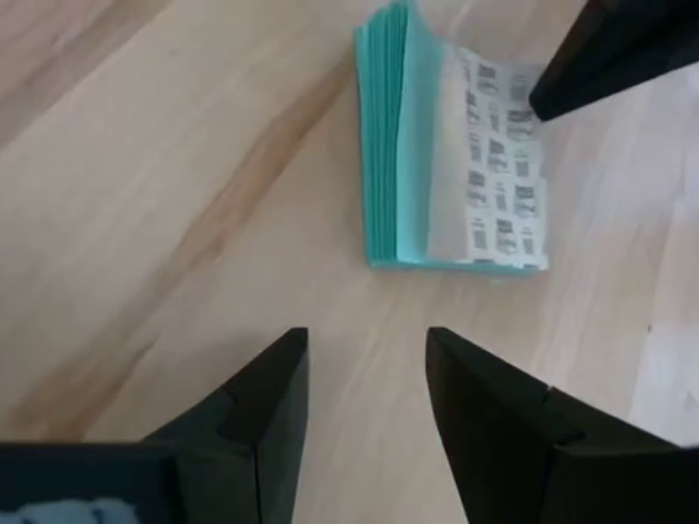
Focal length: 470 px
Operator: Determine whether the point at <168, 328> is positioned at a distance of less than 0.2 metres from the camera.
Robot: Yes.
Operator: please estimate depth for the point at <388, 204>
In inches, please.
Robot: 5.3 inches.
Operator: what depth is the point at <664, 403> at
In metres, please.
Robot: Depth: 0.233 metres.
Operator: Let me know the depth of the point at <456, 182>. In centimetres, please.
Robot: It's 14.8 centimetres away.
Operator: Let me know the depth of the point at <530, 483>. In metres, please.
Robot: It's 0.064 metres away.
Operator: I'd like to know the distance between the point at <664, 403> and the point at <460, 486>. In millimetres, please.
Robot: That's roughly 197 millimetres.
